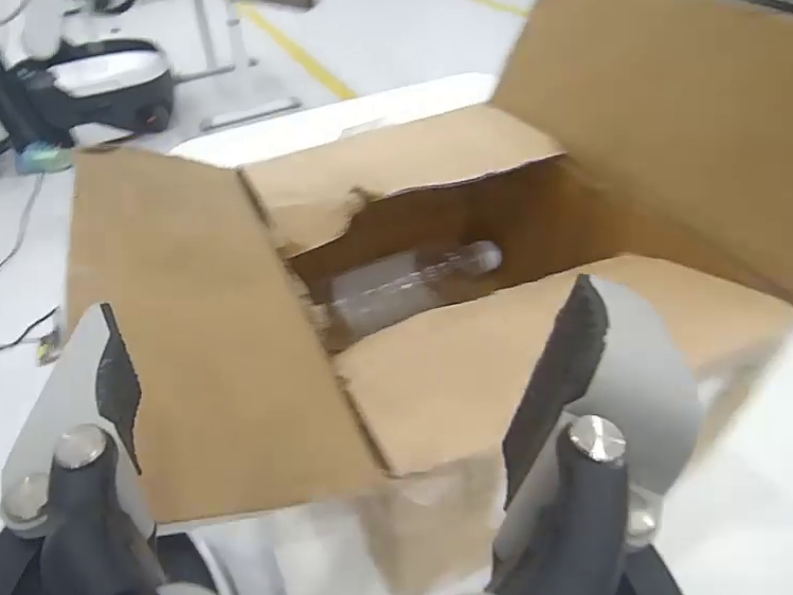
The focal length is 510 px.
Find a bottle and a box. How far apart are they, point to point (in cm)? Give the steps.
Bottle: pixel (380, 294), depth ≈ 46.0 cm
Box: pixel (700, 151), depth ≈ 31.2 cm
Difference across the image ≈ 21.4 cm
Depth difference = 46.0 - 31.2 = 14.8 cm
Straight-line distance = √(difference across the image² + depth difference²) = √(21.4² + 14.8²) = 26.0 cm
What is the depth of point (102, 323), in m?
0.112
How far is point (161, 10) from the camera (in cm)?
368.3
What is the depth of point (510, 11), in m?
3.055
